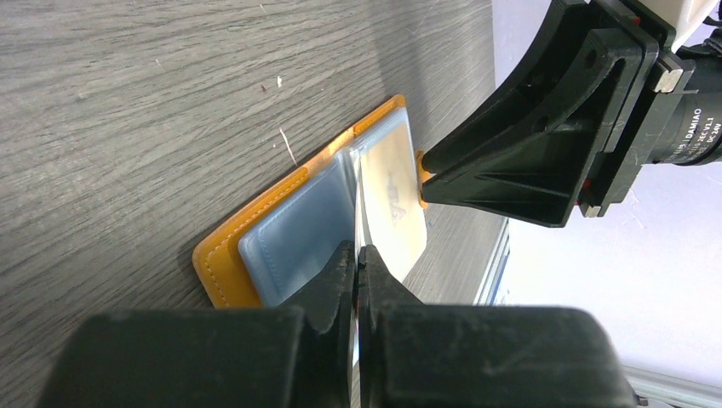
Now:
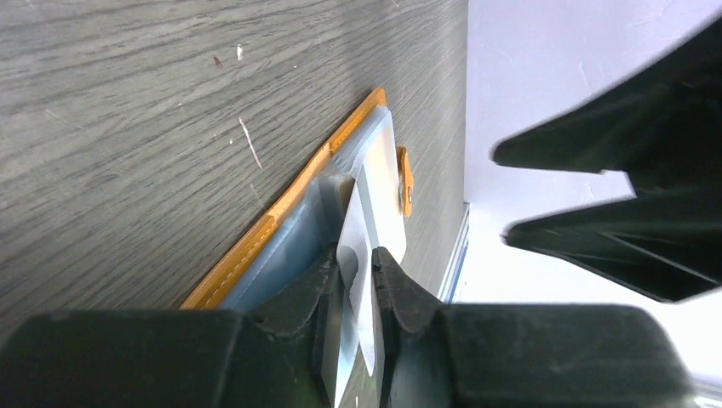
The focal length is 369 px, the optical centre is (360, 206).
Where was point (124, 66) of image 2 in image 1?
[205, 95]
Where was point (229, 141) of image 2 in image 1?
[273, 145]
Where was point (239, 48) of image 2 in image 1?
[279, 78]
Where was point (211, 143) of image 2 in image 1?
[260, 146]
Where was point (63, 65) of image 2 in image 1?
[173, 97]
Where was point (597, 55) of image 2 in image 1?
hidden
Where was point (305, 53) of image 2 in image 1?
[330, 79]
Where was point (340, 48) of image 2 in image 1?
[360, 73]
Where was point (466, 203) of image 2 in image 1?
hidden
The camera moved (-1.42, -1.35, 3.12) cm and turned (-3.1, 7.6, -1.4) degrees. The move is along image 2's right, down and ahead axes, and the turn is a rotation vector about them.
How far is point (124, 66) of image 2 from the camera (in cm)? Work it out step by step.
Match in image 1: (205, 95)
Lens distortion: small
With the camera's turn undone = (205, 95) rotated by (3.1, -7.6, 1.4) degrees = (143, 60)
Parallax in x = 143 - 124 = 19 px
Pixels from centre = 143 - 360 = -217 px
Depth = (focal length × move right - pixels from centre × move ahead) / parallax = (369 × (-1.42) - (-217) × 3.12) / 19 = (-523.98 - (-677.04)) / 19 = 153.06 / 19 = 8.1 cm
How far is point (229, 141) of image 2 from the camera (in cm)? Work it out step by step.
Match in image 1: (273, 145)
Lens distortion: small
With the camera's turn undone = (273, 145) rotated by (3.1, -7.6, 1.4) degrees = (220, 118)
Parallax in y = 118 - 141 = -23 px
Pixels from centre = 118 - 206 = -88 px
Depth = (focal length × move down - pixels from centre × move ahead) / parallax = (369 × (-1.35) - (-88) × 3.12) / (-23) = (-498.15 - (-274.56)) / (-23) = -223.59 / (-23) = 9.7 cm
